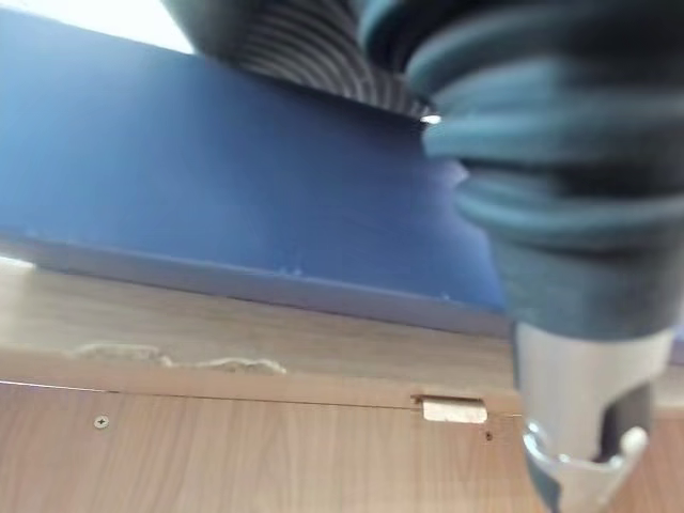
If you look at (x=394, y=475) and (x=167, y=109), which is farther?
(x=394, y=475)

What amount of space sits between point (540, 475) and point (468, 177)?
0.229 ft

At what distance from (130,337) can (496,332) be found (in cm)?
12.0

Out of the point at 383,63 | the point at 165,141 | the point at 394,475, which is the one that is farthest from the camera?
the point at 394,475

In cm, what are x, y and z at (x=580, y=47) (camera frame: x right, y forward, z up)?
(3.0, 4.3, 2.9)

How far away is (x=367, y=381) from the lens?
115mm

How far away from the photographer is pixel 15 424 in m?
0.307

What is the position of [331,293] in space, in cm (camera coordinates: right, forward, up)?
(-0.5, 9.2, -0.5)

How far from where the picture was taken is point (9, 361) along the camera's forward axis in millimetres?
98

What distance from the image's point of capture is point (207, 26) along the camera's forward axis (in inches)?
3.28

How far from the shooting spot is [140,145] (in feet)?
0.279

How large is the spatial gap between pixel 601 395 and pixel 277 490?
0.389 m

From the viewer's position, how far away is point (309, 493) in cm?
37.5

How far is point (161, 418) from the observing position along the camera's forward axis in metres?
0.349

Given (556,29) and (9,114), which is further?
(9,114)

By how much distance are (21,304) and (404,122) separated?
0.125 m

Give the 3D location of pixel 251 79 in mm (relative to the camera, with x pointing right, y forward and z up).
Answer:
(-29, 99, 58)

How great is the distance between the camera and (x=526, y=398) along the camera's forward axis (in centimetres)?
7.4

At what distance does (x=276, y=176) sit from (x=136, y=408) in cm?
36.1

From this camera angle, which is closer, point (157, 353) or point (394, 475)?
point (157, 353)

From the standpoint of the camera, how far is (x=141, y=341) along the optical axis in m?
0.099

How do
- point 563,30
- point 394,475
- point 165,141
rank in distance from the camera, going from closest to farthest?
1. point 563,30
2. point 165,141
3. point 394,475

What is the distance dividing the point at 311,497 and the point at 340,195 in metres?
0.391
